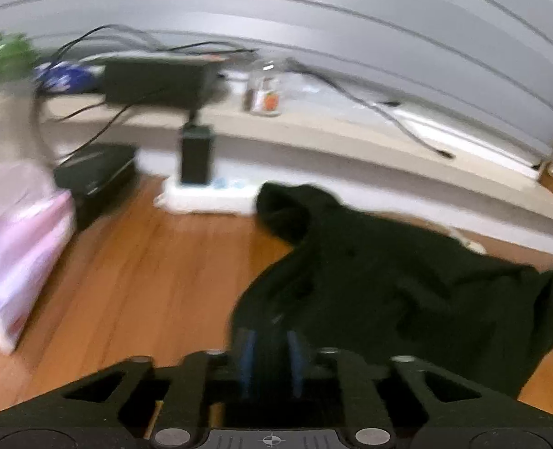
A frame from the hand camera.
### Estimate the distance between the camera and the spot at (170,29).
43.9 cm.

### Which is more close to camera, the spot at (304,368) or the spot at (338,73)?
The spot at (304,368).

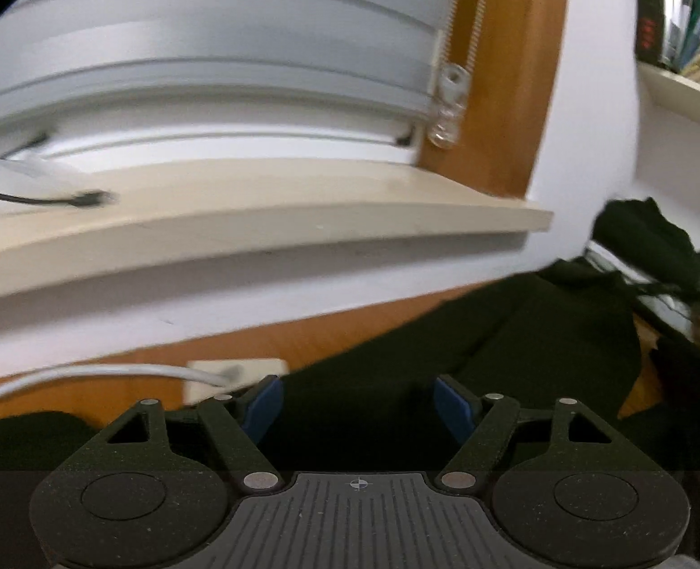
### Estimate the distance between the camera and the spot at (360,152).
34.3 cm.

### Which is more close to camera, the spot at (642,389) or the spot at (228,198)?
The spot at (228,198).

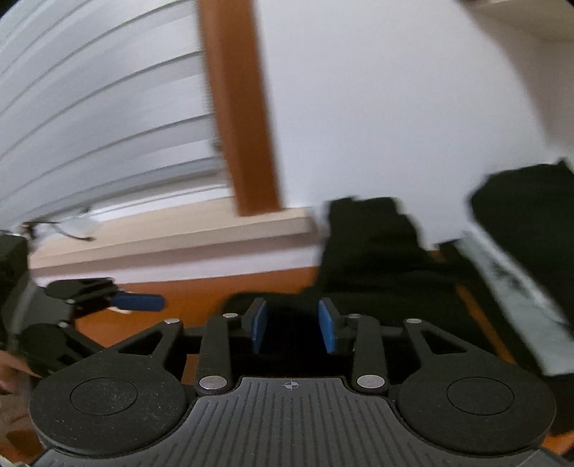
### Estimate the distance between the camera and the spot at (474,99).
33.3 cm.

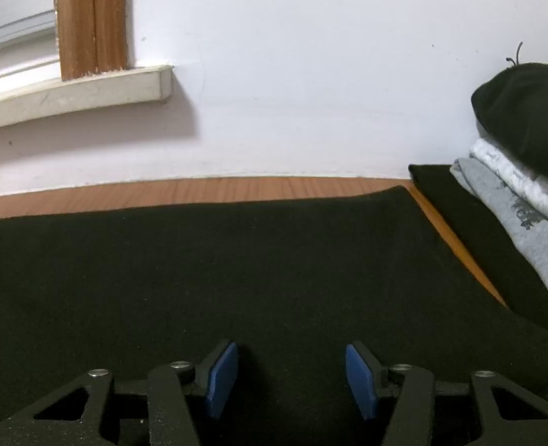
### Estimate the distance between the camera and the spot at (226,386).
10.5 cm.

